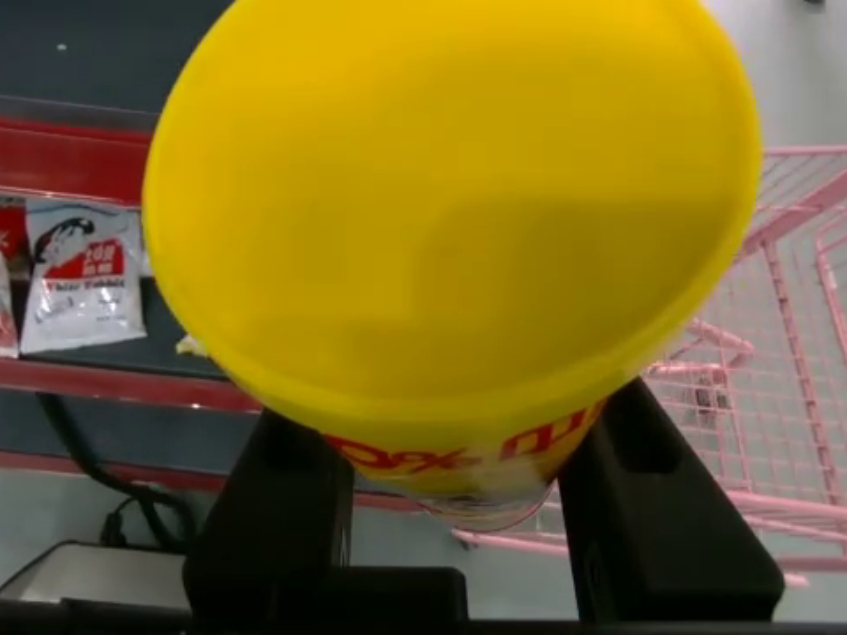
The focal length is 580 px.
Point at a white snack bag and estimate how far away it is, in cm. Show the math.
Location: (82, 309)
Edges: (34, 276), (138, 276)
Apparent span = 138 − 34 = 104 px
Real span ≈ 11.4 cm
Distance from the camera = focal length × real span ÷ apparent span = 580 × 11.4 ÷ 104 = 63.6 cm
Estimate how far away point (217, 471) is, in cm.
100.5
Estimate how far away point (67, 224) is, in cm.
65.8
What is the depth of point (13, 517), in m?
1.056
